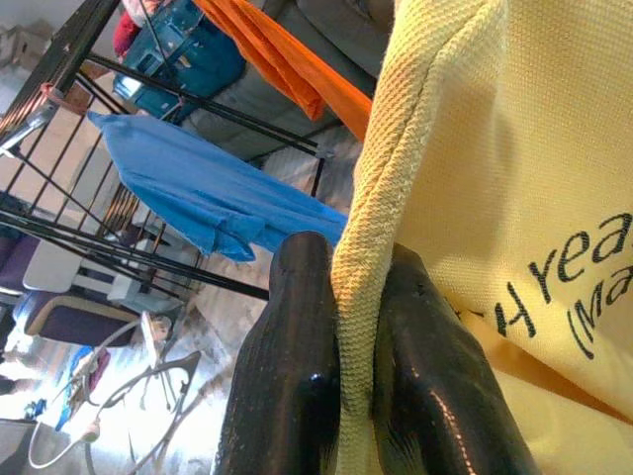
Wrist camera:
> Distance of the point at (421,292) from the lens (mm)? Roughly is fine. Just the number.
68
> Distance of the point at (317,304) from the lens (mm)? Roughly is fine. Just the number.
63
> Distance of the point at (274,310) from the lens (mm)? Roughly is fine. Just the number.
63
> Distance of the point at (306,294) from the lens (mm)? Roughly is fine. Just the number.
64
